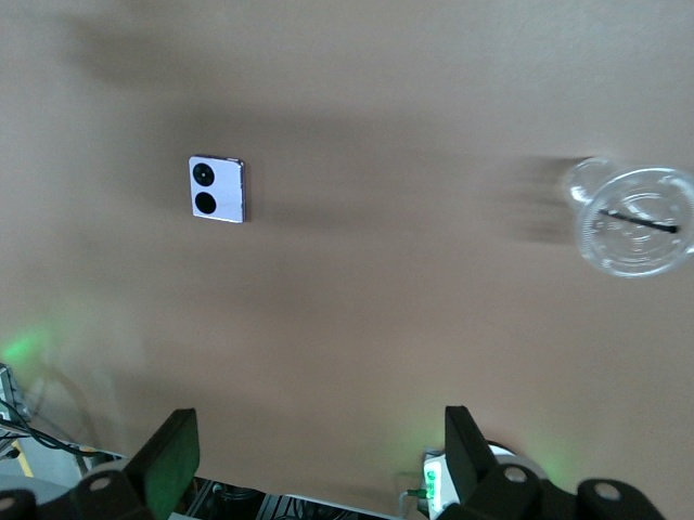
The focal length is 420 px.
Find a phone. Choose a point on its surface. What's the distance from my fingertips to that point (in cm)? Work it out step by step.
Where the fingertips would meet: pixel (322, 414), depth ≈ 16.4 cm
Phone: pixel (218, 192), depth ≈ 55.6 cm
Forward = object depth - fingertip depth = 55.6 - 16.4 = 39.2 cm
Right of the fingertips ≈ -16.3 cm
Down from the fingertips ≈ -15.2 cm
Straight-line distance = sqrt(forward^2 + right^2 + down^2) = sqrt(39.2^2 + (-16.3)^2 + (-15.2)^2) = 45.1 cm
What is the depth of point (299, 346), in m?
0.66
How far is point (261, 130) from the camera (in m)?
0.53
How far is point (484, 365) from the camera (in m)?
0.60
